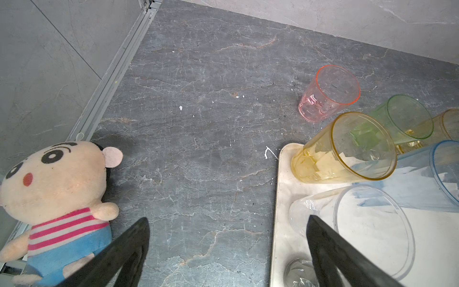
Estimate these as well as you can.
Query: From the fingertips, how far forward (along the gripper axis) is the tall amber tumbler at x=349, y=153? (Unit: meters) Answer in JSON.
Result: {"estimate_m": 0.146}
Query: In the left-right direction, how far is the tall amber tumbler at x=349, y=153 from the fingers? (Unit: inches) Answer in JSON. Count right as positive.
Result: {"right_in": 7.3}
